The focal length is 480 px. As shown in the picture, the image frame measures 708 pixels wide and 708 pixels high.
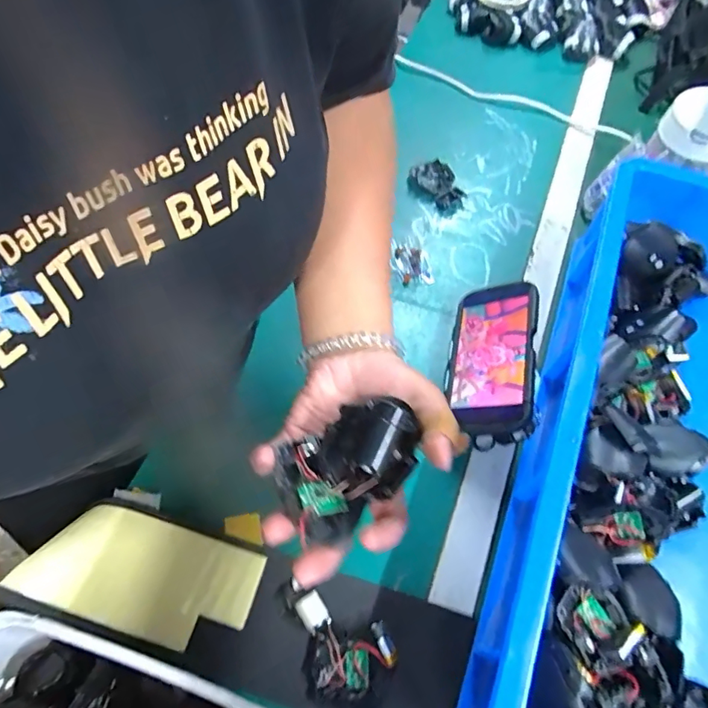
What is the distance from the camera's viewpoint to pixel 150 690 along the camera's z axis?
32.4 centimetres

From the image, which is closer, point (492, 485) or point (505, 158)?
point (492, 485)

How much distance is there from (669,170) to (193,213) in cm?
56.7

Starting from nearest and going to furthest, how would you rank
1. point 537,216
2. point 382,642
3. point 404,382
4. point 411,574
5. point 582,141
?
1. point 404,382
2. point 382,642
3. point 411,574
4. point 537,216
5. point 582,141

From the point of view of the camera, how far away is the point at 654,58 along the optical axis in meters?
0.824

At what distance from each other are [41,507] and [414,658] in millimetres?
428

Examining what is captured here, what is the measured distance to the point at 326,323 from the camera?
0.322 metres

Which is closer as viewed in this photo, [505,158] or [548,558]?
[548,558]

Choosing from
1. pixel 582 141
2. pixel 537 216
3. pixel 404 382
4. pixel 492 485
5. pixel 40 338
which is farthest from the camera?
pixel 582 141

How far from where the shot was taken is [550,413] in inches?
19.32

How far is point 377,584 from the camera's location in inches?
16.51

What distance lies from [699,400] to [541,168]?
376mm

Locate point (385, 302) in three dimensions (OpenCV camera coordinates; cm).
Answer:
(2.0, -3.4, 33.4)

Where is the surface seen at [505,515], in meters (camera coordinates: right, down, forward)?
(0.141, 0.153, 0.456)

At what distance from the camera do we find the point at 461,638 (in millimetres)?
408

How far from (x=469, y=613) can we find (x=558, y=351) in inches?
11.63

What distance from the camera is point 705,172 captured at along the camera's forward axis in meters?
0.548

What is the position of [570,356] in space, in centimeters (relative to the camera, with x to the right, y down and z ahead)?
(21.8, 0.4, 50.5)

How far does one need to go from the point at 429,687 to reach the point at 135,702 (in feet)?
0.758

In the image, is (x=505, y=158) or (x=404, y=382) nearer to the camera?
(x=404, y=382)

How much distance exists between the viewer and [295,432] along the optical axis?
0.295m

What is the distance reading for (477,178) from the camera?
702 millimetres

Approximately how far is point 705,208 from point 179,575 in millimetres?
645
